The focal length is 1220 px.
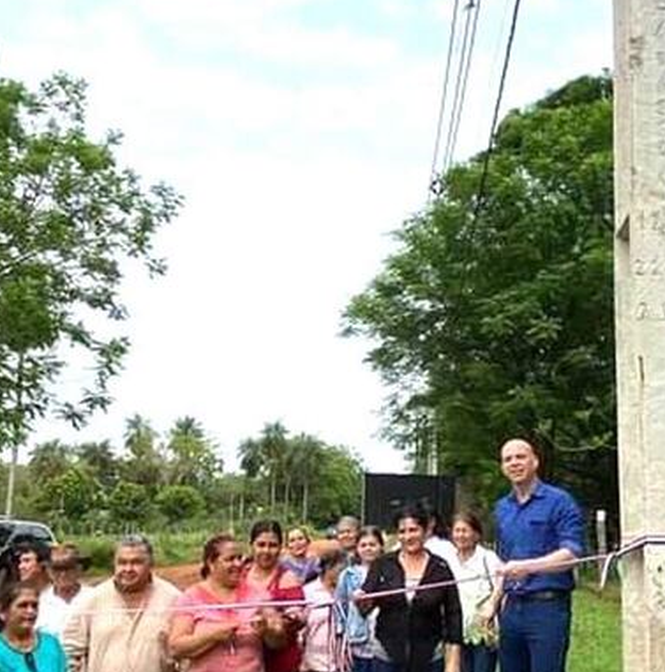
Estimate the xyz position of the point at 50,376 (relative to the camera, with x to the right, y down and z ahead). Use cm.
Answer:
(-527, 75, 2296)

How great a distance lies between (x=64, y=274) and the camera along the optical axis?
73.8ft

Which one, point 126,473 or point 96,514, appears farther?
point 126,473

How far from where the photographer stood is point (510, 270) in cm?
2411

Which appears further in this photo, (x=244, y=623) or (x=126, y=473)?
(x=126, y=473)

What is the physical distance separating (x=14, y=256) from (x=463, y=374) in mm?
8983

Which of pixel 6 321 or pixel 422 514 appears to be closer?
pixel 422 514

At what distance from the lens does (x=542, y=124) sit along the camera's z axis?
2466 cm

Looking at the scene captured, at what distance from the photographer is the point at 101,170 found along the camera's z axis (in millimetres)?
22784

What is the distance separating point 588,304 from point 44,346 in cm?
1024

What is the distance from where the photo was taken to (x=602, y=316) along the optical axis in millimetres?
23742

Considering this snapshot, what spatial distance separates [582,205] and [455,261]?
9.08ft

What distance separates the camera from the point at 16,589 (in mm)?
5440

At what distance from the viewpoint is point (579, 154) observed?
23.2m

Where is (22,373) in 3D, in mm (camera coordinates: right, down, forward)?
(-5613, 659, 22259)

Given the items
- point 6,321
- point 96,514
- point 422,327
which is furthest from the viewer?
point 96,514

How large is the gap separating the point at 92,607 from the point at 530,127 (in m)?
20.5

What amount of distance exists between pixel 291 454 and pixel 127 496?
90.4 feet

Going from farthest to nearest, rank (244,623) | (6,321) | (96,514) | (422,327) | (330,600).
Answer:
(96,514) > (422,327) > (6,321) > (330,600) > (244,623)

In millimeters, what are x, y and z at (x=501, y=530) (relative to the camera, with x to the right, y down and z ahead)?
(836, 953, 6078)

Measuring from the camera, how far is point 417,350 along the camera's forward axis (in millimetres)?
25157

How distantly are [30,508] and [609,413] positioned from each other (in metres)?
33.7

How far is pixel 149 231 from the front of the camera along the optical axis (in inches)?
927
